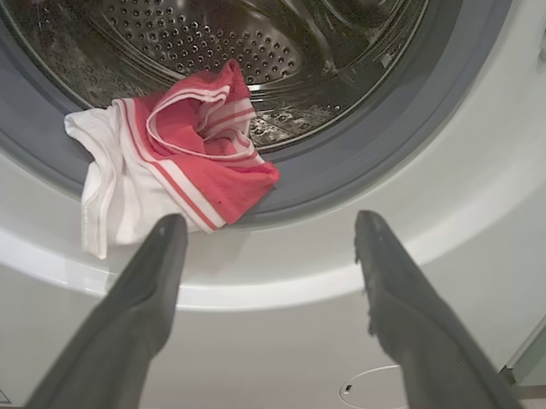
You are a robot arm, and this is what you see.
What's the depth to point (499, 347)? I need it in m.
0.429 meters
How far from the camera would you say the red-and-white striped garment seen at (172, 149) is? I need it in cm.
31.3 centimeters
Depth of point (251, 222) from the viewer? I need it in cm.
33.2 centimeters
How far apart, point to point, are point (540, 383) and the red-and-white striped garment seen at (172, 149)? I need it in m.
0.493 meters
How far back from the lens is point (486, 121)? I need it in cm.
27.0 centimeters
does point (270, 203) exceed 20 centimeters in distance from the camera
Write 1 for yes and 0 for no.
1
